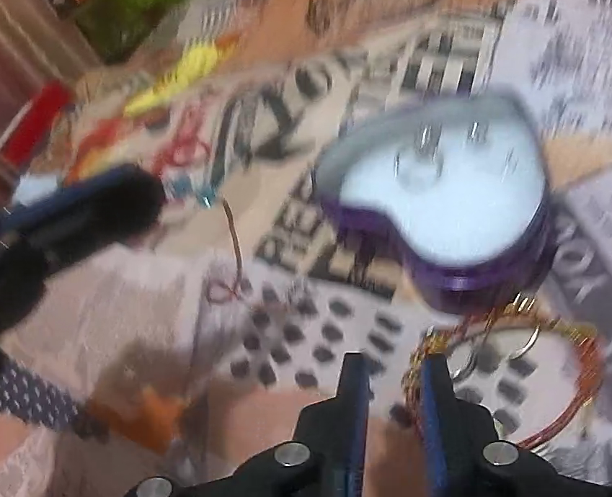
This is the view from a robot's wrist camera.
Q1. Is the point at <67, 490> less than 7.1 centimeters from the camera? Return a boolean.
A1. False

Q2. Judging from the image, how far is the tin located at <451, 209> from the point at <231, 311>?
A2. Straight line: 10.3 centimeters.

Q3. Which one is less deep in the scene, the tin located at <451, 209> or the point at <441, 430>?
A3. I'd say the point at <441, 430>.

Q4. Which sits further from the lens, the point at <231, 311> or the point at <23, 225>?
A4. The point at <231, 311>, I'd say.

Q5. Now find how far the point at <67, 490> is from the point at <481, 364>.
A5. Looks like 19.5 centimeters.

